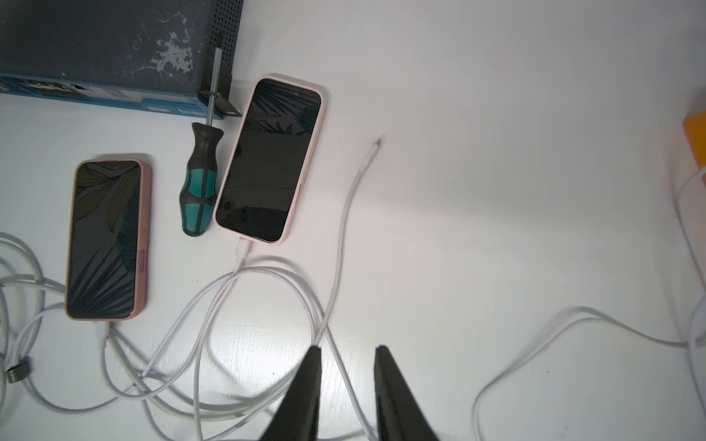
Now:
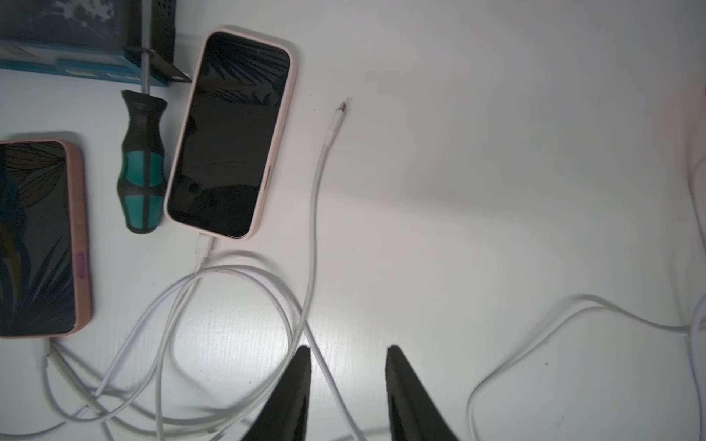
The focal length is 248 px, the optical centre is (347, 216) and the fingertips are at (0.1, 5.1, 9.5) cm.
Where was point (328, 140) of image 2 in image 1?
[363, 167]
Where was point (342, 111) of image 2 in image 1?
[377, 145]
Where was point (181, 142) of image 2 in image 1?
[230, 163]
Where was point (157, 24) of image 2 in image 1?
[221, 74]
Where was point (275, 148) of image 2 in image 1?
[305, 169]
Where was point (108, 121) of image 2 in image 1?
[174, 145]
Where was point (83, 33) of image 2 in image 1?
[169, 81]
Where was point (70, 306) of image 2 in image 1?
[130, 295]
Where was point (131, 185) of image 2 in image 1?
[191, 196]
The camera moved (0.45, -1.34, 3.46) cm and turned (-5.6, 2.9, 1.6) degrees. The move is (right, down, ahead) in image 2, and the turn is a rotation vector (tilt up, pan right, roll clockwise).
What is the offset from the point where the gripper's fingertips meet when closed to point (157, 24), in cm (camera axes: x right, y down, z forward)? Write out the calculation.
Same point in image 1: (221, 74)
Lens distortion: small
With the camera's turn undone = (221, 74) rotated by (5.6, -2.9, -1.6) degrees = (191, 39)
Shift in x = 191 - 157 = 34 px
Pixels from centre = 191 - 347 = -156 px
Depth = (focal length · move right - pixels from centre · move ahead) / shift = (248 · 0.45 - (-156) · 3.46) / 34 = (111.6 - (-539.76)) / 34 = 651.36 / 34 = 19.2 cm
Right of the camera ≈ -14.7 cm
Down from the camera ≈ -13.9 cm
From the fingertips = (right, down, depth) - fingertips = (-14.7, -13.9, 19.2) - (0.1, 5.1, 9.5) = (-14.8, -19.0, 9.7) cm
Between the fingers? no
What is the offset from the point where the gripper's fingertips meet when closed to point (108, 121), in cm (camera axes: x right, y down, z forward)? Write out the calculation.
Same point in image 1: (174, 145)
Lens distortion: small
With the camera's turn undone = (174, 145) rotated by (5.6, -2.9, -1.6) degrees = (146, 120)
Shift in x = 146 - 108 = 38 px
Pixels from centre = 146 - 347 = -201 px
Depth = (focal length · move right - pixels from centre · move ahead) / shift = (248 · 0.45 - (-201) · 3.46) / 38 = (111.6 - (-695.46)) / 38 = 807.06 / 38 = 21.2 cm
Right of the camera ≈ -20.5 cm
Down from the camera ≈ -7.6 cm
From the fingertips = (right, down, depth) - fingertips = (-20.5, -7.6, 21.2) - (0.1, 5.1, 9.5) = (-20.6, -12.7, 11.7) cm
Between the fingers? no
